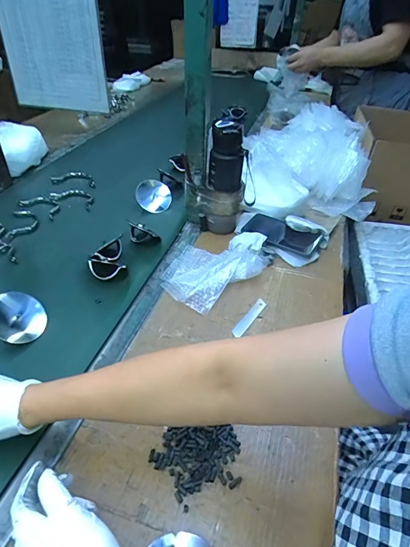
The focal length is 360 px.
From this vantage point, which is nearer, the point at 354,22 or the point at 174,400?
the point at 174,400

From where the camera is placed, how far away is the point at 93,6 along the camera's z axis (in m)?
0.614

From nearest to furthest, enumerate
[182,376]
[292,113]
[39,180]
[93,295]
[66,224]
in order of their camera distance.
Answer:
[182,376] < [93,295] < [66,224] < [39,180] < [292,113]

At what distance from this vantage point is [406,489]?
0.205m

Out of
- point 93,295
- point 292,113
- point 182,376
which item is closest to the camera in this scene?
point 182,376

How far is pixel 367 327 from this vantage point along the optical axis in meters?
0.250

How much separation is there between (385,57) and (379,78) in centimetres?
9.0

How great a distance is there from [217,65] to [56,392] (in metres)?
2.340

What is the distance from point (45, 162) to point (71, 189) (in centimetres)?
24.9

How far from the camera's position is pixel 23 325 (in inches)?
21.24

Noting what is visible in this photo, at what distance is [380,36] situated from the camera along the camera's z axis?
1262 millimetres

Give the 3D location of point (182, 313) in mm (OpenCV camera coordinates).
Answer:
(-38, 69, 611)

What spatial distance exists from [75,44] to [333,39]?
1084 millimetres

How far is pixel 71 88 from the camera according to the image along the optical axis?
2.361 feet

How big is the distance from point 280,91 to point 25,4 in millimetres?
1127

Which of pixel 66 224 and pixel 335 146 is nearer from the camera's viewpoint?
pixel 66 224

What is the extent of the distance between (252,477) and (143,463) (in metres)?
0.128

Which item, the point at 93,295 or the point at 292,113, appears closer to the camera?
the point at 93,295

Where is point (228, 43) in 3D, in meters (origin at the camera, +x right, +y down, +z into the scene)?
(0.147, -1.461, 2.282)

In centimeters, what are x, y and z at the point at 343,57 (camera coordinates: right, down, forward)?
(52.3, -81.2, 135.4)

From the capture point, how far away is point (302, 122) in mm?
1003

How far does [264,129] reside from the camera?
118.9 centimetres

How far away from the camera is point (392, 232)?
0.982 metres
